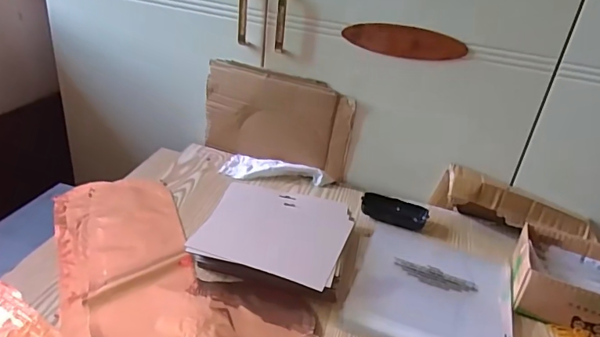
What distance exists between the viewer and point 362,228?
2.425 feet

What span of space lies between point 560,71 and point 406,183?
0.993ft

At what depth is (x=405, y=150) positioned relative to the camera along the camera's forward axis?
2.673 feet

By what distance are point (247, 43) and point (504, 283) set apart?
0.561 meters

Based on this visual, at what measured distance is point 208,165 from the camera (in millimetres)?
863

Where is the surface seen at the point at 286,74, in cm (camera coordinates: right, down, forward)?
(-2.4, -16.6, 80.8)

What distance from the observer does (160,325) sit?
1.708 feet

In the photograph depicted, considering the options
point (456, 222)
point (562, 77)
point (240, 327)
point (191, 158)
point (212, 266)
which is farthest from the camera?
point (191, 158)

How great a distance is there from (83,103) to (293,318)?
0.799m

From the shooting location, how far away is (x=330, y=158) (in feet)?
2.816

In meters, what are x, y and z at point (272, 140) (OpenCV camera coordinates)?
(-0.054, -0.054, 0.881)

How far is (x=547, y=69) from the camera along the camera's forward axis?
0.704 m

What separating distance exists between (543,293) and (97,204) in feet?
2.157

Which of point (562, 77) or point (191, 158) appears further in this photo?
point (191, 158)

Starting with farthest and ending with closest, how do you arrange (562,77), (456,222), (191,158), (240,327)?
(191,158)
(456,222)
(562,77)
(240,327)

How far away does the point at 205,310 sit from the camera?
550mm

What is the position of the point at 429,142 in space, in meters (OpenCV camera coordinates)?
(0.227, -0.046, 0.799)

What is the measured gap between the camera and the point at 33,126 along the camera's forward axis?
1090 millimetres

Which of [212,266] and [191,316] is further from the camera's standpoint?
[212,266]

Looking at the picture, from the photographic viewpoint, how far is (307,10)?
76.0 cm

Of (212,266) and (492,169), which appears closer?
(212,266)

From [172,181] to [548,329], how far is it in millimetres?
617

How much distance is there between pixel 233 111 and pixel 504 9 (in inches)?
19.88
